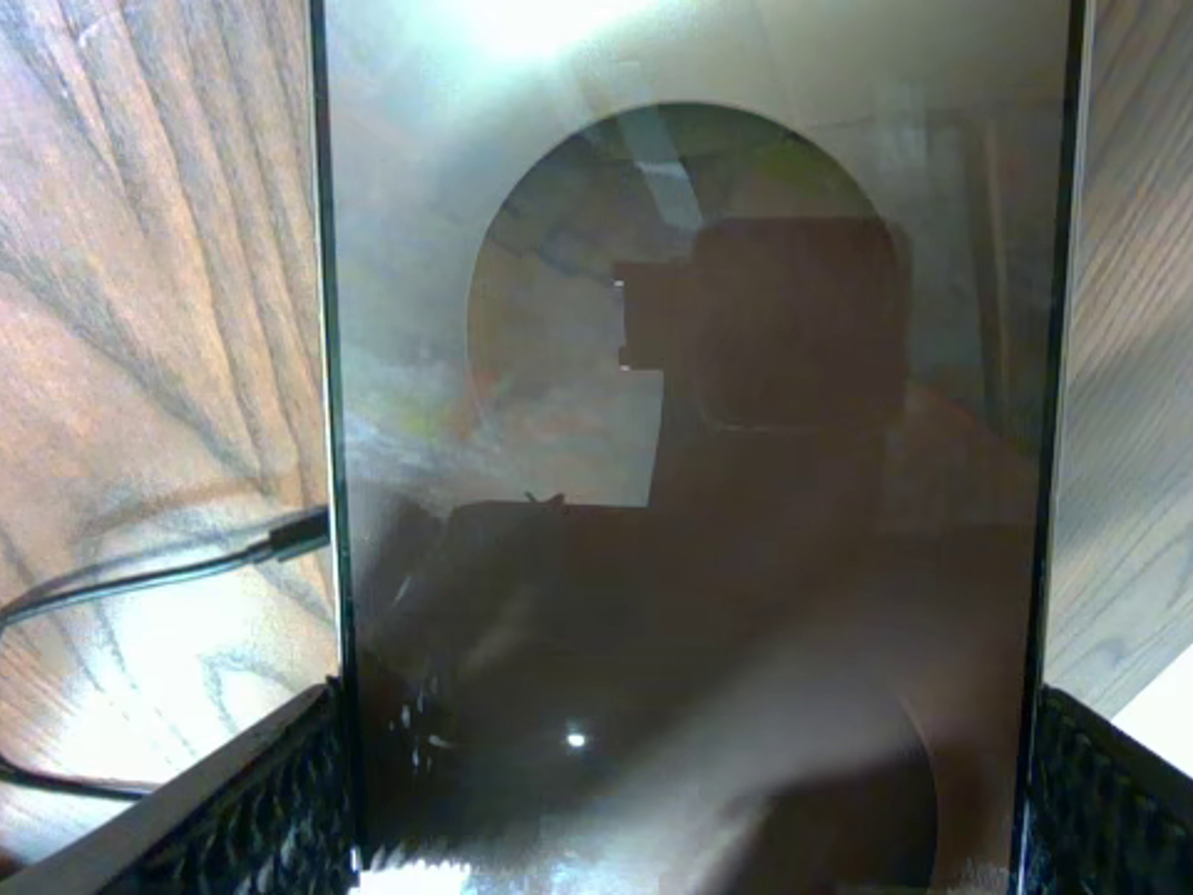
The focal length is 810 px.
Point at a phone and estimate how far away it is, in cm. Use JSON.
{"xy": [694, 215], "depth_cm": 8.6}
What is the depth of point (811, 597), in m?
0.090
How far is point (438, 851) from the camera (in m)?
0.094
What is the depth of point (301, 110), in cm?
17.3
